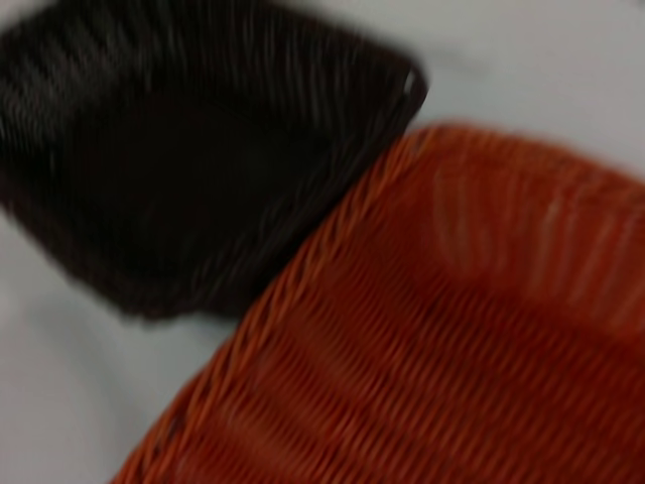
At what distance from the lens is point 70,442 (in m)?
0.34

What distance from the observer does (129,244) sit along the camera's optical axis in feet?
1.30

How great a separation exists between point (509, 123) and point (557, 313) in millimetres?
133

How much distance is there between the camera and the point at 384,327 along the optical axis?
329 millimetres

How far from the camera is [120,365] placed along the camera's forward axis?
361 millimetres

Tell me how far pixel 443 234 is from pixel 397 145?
0.202ft

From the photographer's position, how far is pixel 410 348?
12.81 inches

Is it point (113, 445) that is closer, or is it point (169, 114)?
point (113, 445)

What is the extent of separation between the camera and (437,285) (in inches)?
13.55

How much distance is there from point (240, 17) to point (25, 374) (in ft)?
0.86

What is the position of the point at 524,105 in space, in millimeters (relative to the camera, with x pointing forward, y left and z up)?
(400, -127, 90)

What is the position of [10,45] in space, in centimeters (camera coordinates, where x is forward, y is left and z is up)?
(40.4, 20.9, 13.0)

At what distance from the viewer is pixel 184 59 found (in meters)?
0.47

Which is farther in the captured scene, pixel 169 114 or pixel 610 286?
pixel 169 114

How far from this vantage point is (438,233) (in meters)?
0.34

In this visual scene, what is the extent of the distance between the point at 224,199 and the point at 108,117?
0.13 metres

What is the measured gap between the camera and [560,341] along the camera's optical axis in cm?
31.6

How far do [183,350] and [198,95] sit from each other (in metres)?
0.20

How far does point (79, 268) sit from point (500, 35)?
33.0 cm

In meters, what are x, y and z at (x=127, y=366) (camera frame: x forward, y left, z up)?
(0.360, 0.118, -0.072)
